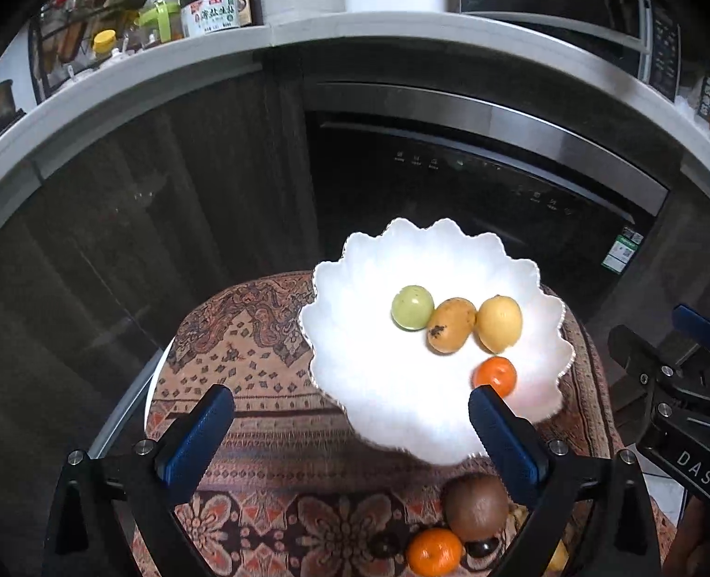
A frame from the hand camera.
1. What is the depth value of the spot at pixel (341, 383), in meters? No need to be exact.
0.25m
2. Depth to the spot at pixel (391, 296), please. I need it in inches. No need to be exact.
14in
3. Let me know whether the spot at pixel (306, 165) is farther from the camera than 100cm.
no
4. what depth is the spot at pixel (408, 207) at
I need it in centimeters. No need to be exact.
48cm
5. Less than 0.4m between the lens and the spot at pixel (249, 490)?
yes
